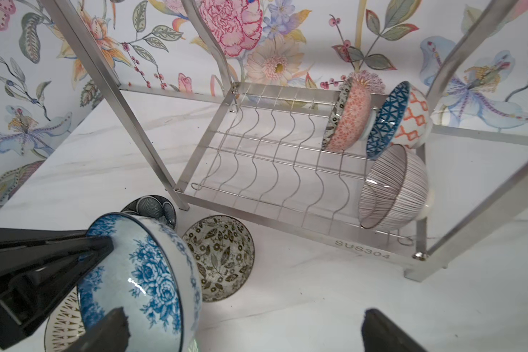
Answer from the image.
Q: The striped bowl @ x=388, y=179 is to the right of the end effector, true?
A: yes
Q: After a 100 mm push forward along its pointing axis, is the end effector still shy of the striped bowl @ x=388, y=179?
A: yes
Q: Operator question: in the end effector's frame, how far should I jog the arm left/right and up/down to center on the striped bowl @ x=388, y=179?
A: right 220 mm / down 65 mm
